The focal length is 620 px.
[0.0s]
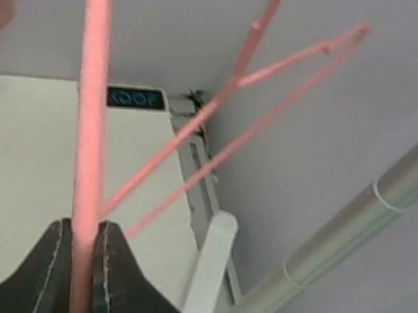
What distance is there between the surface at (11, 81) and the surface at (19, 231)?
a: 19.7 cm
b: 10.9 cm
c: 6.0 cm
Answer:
a
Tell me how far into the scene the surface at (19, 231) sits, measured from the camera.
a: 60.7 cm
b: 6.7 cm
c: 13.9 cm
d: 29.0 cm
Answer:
a
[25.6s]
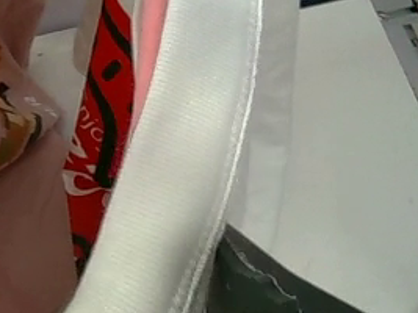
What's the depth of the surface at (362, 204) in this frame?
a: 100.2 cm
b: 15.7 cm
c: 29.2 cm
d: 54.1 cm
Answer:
d
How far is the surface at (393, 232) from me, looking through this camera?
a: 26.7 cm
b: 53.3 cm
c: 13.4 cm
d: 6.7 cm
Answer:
b
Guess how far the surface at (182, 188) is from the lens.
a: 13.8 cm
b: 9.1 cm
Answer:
a
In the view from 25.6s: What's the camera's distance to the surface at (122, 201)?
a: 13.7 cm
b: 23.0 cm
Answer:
a
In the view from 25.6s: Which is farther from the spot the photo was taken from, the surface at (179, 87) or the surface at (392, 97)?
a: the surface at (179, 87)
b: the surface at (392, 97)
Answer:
b
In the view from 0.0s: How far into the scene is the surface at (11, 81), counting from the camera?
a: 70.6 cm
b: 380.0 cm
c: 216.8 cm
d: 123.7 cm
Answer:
a
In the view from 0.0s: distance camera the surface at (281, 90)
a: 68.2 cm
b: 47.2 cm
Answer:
a
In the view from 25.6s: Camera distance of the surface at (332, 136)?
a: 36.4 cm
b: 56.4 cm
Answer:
b
